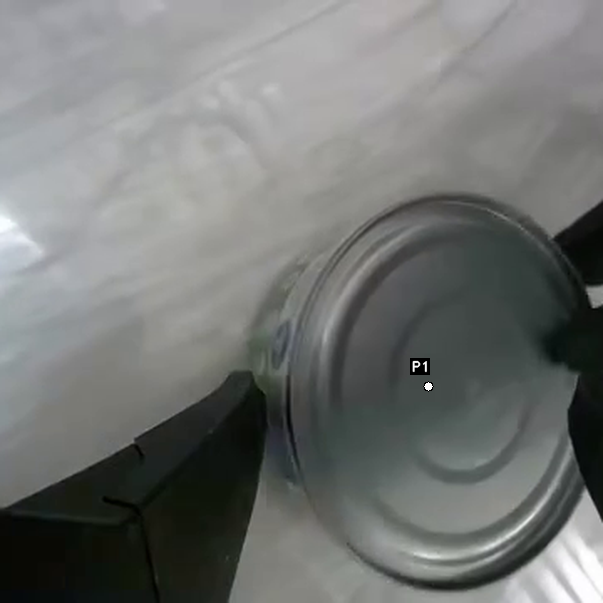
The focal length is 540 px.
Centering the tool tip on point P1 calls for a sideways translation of 0.003 meters right.
